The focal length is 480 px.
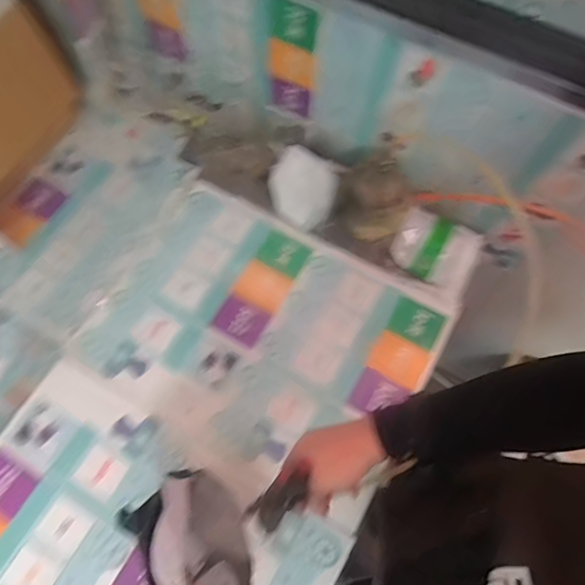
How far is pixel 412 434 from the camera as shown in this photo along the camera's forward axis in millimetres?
510

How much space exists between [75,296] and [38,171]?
0.276m

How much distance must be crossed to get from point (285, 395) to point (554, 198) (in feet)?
1.681

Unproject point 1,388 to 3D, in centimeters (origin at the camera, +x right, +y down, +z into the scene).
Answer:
(-45.7, 15.1, 74.9)

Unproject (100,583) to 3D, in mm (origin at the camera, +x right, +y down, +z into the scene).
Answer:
(-263, 399, 655)

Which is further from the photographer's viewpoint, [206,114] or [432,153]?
[206,114]

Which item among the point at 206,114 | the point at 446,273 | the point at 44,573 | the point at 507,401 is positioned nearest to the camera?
the point at 507,401

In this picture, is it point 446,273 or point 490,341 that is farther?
point 490,341

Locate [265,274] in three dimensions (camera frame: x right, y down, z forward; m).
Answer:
(-0.048, -0.031, 0.831)

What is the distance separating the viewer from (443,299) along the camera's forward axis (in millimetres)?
830

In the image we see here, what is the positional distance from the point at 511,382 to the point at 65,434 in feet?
2.078

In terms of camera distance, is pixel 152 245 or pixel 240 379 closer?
pixel 240 379

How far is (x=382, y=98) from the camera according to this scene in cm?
70.8

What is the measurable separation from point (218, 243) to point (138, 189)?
0.196 m

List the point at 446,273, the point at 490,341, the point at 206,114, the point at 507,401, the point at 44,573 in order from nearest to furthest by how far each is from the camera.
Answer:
the point at 507,401 → the point at 44,573 → the point at 446,273 → the point at 206,114 → the point at 490,341

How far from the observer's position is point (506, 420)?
1.582 ft

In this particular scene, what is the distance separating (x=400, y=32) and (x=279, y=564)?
2.448 ft

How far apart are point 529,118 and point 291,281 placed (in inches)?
16.98

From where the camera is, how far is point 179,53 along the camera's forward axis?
0.896m

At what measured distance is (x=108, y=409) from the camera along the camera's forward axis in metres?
0.743

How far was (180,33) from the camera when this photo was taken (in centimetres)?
84.5

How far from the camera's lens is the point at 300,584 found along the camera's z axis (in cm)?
66.5

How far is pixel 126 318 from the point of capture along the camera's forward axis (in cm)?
78.8
